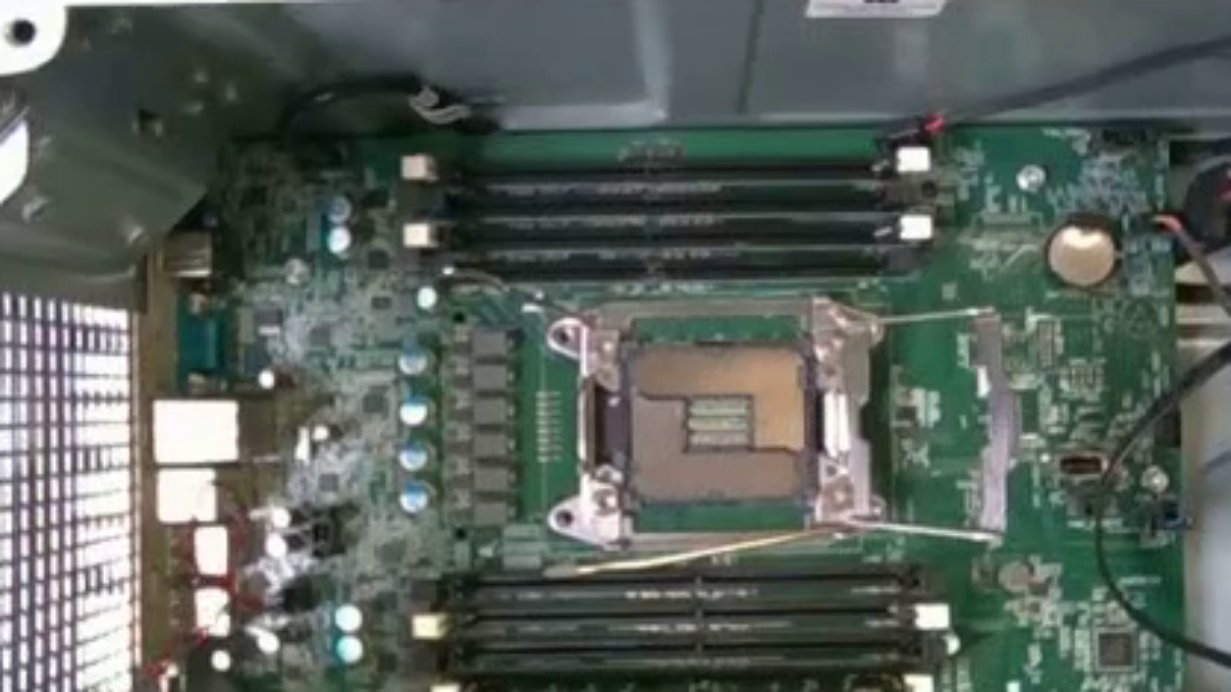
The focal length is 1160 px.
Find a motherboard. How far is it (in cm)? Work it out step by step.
Location: (681, 454)
Edge pixels: (237, 565), (1172, 500)
Size in the image = √((1172 - 237)² + (565 - 500)²) = 937 px
True size ≈ 28.6 cm
Depth = focal length · true size / size in the image = 1160 · 28.6 / 937 = 35.4 cm
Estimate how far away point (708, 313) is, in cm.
35.6
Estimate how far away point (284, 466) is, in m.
0.356
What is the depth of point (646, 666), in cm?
35.1
